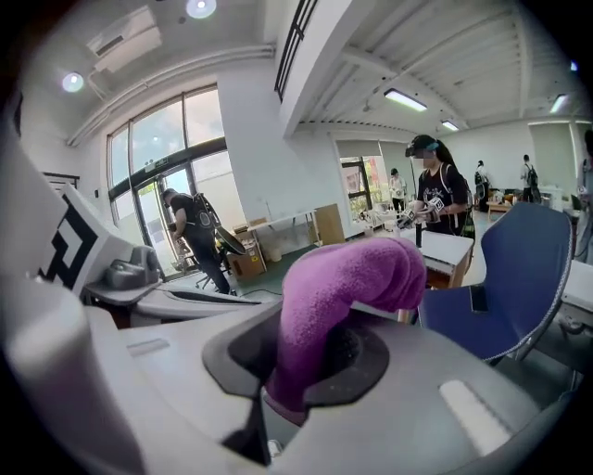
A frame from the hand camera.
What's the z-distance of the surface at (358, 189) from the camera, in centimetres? Approximately 347.3 cm.
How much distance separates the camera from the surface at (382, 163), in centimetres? Approximately 352.8 cm.
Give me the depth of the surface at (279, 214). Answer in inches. Approximately 109.0 in.
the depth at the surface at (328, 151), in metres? Approximately 2.885 m.
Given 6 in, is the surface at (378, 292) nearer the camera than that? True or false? True.
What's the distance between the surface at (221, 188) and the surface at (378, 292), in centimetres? Approximately 323.0 cm.
